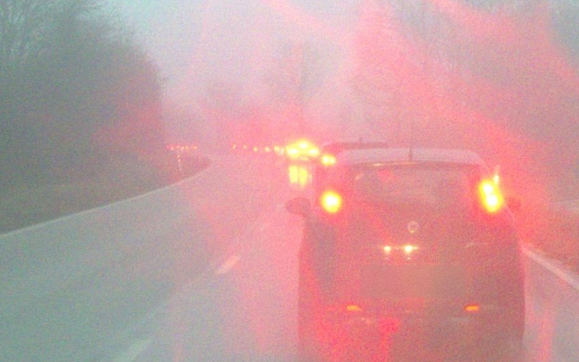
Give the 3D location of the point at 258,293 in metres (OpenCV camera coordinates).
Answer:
(-0.21, 0.77, 15.50)

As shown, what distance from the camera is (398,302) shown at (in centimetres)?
1546

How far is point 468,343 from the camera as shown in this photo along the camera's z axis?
15.4 m

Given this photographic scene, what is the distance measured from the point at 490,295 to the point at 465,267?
0.26m

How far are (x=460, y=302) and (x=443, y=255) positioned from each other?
34cm

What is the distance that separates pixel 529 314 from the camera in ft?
50.8

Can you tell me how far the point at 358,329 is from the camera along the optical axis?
15.5 metres

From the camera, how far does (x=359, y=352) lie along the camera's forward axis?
15.5m

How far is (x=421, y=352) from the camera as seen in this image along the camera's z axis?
606 inches

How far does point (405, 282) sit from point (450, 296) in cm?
32

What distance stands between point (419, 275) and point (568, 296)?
3.36 feet

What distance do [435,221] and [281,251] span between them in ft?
3.55

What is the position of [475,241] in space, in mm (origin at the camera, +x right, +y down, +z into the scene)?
(1279, 415, 15461)

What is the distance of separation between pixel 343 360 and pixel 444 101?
1.89m

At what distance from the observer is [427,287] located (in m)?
15.5

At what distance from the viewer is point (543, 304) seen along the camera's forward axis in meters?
15.5

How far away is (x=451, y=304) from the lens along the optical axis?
15423 millimetres

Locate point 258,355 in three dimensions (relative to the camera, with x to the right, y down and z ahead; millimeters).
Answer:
(-212, 1182, 15464)
